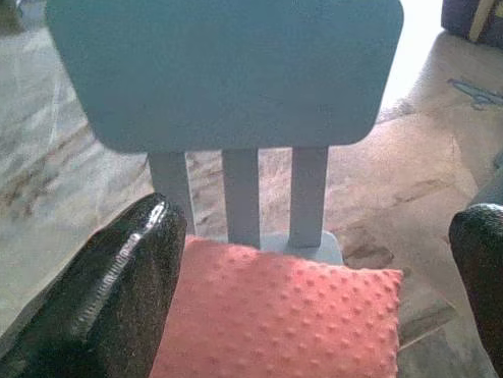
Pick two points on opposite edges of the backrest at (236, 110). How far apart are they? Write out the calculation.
Physical size ≈ 33.9 cm
Edges: (83, 107), (376, 113)
Apparent size = √((376 − 83)² + (113 − 107)²) = 293 px
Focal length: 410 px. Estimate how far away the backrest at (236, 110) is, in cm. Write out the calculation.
Distance from the camera = focal length × physical size / apparent size = 410 × 33.9 / 293 = 47.4 cm
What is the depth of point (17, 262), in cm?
92.1
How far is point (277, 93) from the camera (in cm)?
47.5
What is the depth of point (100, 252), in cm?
7.0
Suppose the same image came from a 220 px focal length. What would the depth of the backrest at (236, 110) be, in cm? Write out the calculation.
Distance from the camera = focal length × physical size / apparent size = 220 × 33.9 / 293 = 25.5 cm
